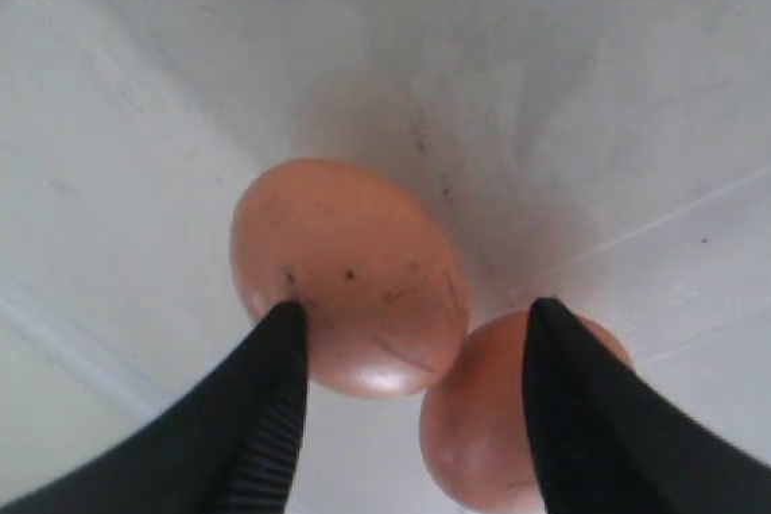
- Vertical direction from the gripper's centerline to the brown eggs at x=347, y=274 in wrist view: up
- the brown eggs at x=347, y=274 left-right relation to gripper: left
